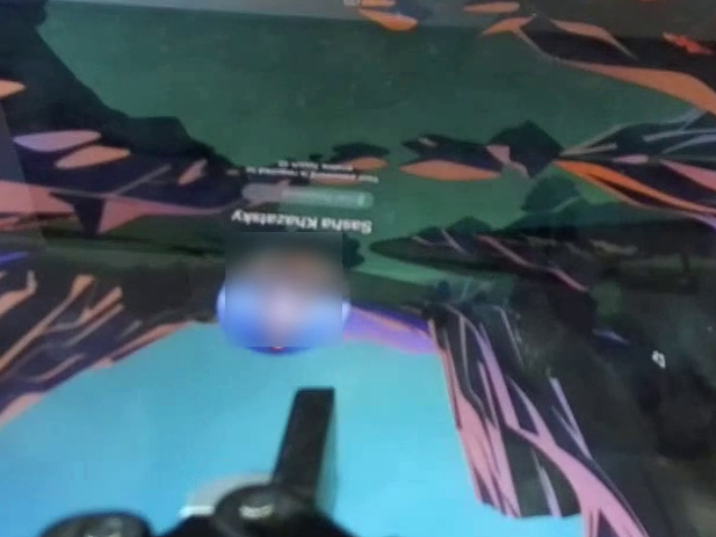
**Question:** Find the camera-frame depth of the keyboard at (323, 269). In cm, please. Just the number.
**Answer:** Not in the image.

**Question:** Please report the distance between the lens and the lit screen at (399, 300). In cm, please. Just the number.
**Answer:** 18.0

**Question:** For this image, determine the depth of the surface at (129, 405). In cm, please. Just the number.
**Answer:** 16.4

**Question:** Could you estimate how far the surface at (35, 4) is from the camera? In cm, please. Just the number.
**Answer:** 25.7

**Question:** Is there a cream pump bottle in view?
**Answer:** No.

